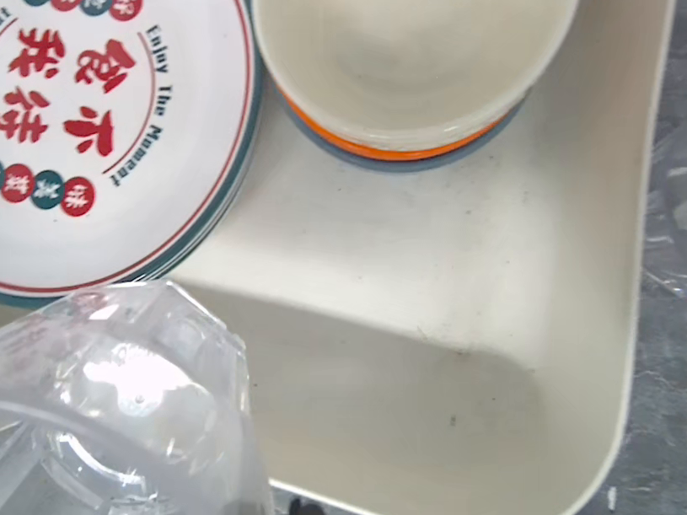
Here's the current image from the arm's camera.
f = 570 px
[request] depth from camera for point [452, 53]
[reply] 248 millimeters or so.
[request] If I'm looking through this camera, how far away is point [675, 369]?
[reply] Roughly 279 millimeters.
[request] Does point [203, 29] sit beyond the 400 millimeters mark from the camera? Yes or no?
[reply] no
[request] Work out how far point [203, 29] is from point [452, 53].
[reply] Best guess: 115 millimeters.
